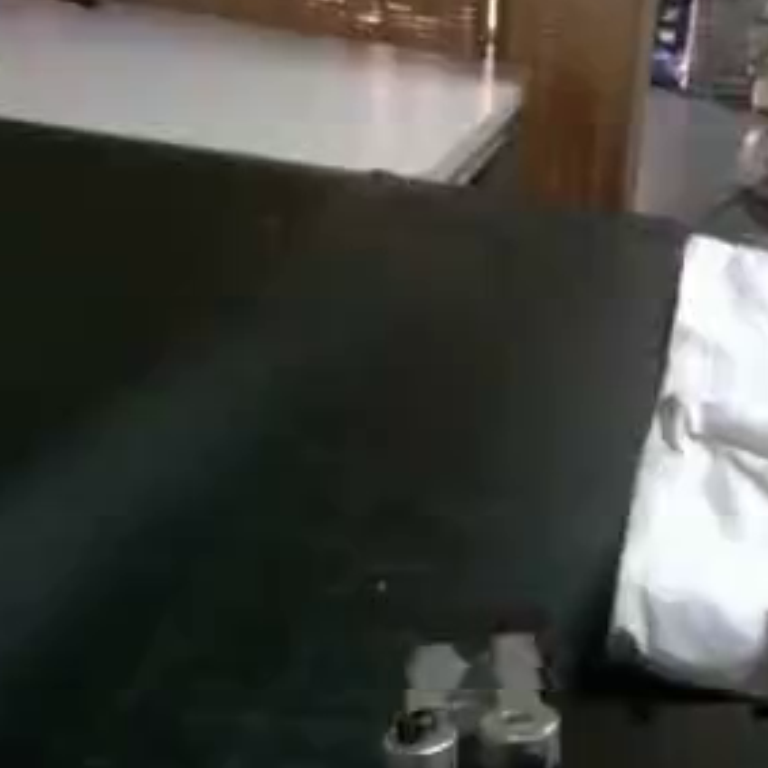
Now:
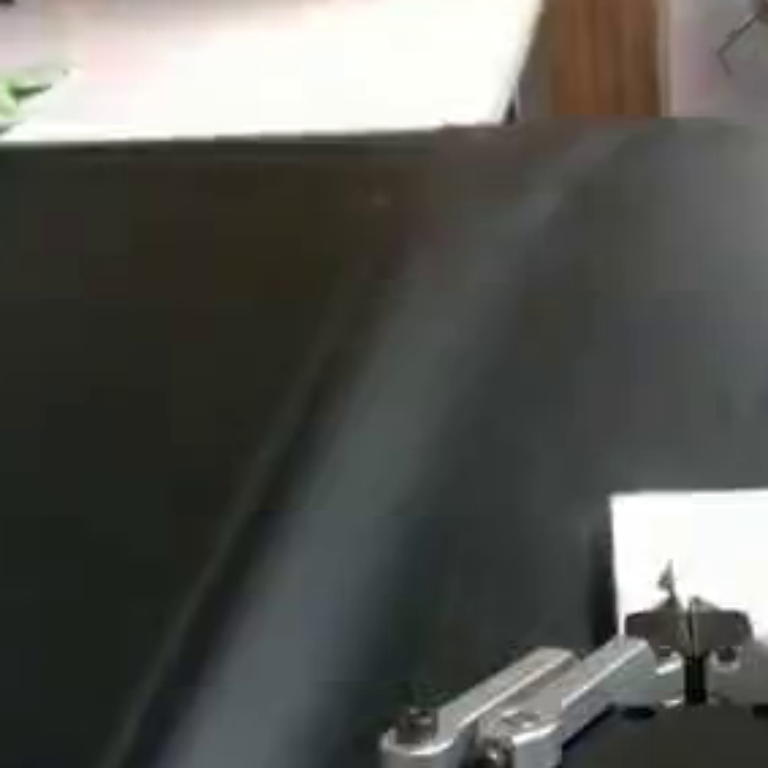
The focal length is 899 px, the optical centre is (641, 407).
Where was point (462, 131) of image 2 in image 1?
[389, 177]
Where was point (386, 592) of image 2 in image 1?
[81, 626]
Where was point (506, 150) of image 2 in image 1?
[428, 201]
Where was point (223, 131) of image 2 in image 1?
[138, 136]
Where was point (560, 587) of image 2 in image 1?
[328, 658]
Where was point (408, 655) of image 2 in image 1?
[70, 715]
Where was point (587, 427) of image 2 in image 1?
[433, 476]
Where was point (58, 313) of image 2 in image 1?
out of view
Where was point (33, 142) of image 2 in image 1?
out of view
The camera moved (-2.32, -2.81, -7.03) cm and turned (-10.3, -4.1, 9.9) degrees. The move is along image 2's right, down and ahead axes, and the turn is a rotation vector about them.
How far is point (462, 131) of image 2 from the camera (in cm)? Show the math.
Same point in image 1: (389, 177)
Lens distortion: small
Corrected for the turn = (389, 177) rotated by (10.3, 4.1, -9.9) degrees = (393, 46)
Shift in y = 46 - 131 = -85 px
Pixels from centre = 46 - 407 = -361 px
Depth = (focal length · move down - pixels from centre · move ahead) / shift = (899 · (-2.81) - (-361) · (-7.03)) / (-85) = (-2526.19 - 2537.83) / (-85) = -5064.02 / (-85) = 59.6 cm
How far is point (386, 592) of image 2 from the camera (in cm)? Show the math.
Same point in image 1: (81, 626)
Lens distortion: small
Corrected for the turn = (81, 626) rotated by (10.3, 4.1, -9.9) degrees = (212, 536)
Shift in x = 212 - 386 = -174 px
Pixels from centre = 212 - 641 = -429 px
Depth = (focal length · move right - pixels from centre · move ahead) / shift = (899 · (-2.32) - (-429) · (-7.03)) / (-174) = (-2085.68 - 3015.87) / (-174) = -5101.55 / (-174) = 29.3 cm
